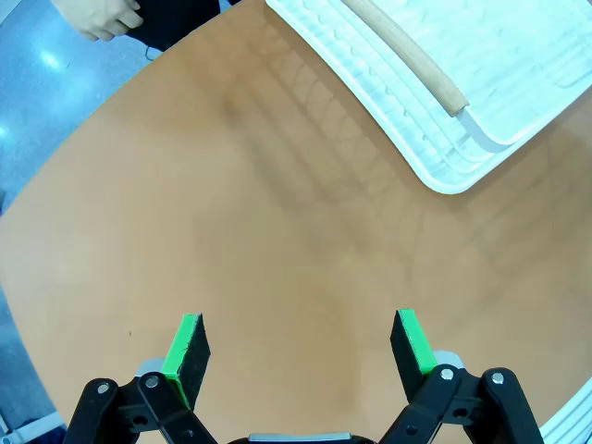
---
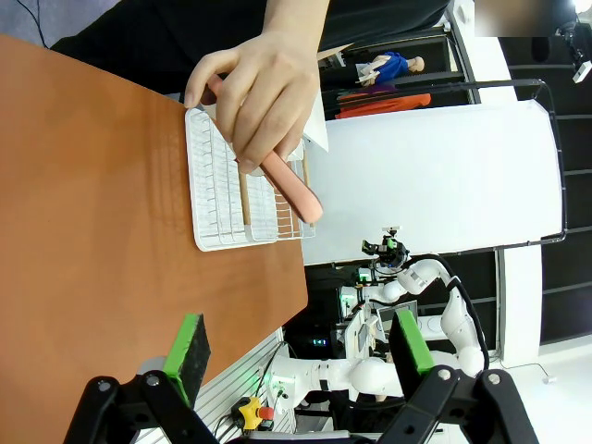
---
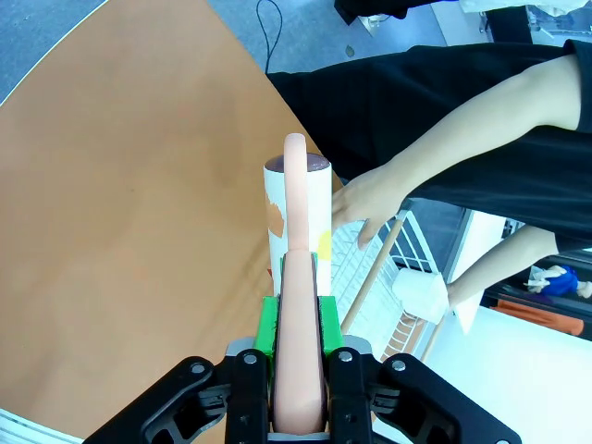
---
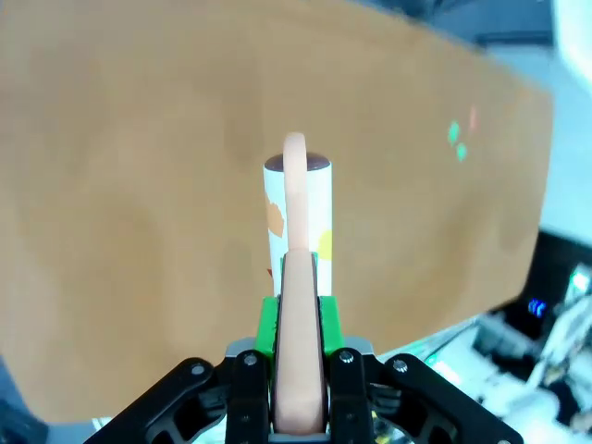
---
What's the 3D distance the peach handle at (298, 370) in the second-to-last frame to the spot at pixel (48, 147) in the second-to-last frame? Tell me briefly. That's roughly 0.346 meters.
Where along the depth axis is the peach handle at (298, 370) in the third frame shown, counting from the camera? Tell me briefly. Close to 0.105 meters.
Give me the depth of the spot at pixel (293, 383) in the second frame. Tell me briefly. Roughly 1.036 meters from the viewpoint.
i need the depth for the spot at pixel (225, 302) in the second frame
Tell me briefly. Roughly 0.736 meters from the viewpoint.
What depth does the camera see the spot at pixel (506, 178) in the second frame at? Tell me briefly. Maybe 1.660 meters.
